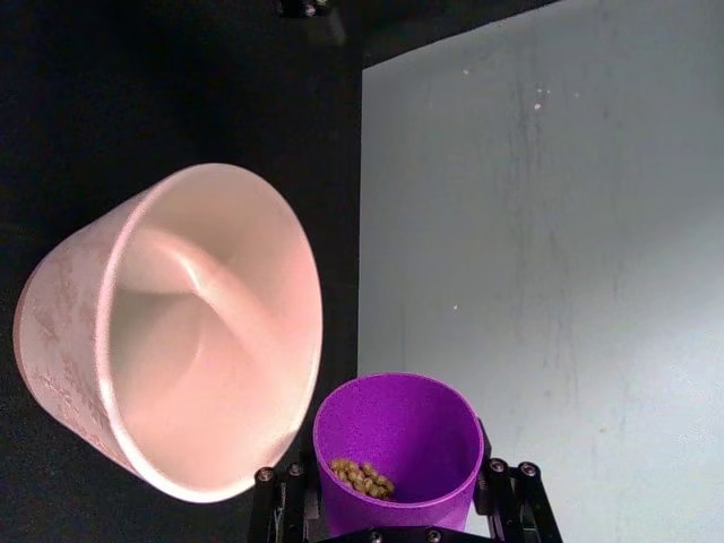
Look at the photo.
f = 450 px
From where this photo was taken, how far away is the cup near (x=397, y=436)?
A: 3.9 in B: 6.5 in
B: 6.5 in
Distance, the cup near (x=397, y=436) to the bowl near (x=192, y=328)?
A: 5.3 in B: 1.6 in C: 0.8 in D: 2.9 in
A: 5.3 in
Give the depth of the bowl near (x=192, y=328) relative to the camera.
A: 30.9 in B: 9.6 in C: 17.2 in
B: 9.6 in
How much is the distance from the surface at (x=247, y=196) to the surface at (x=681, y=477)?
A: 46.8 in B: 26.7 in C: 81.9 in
B: 26.7 in
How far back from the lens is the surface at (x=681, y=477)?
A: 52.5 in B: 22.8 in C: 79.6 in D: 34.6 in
B: 22.8 in
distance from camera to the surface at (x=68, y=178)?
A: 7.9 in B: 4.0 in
A: 7.9 in
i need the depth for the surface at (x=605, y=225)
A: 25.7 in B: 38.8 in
A: 25.7 in
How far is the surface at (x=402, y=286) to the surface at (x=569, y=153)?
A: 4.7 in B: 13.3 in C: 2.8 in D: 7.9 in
B: 13.3 in
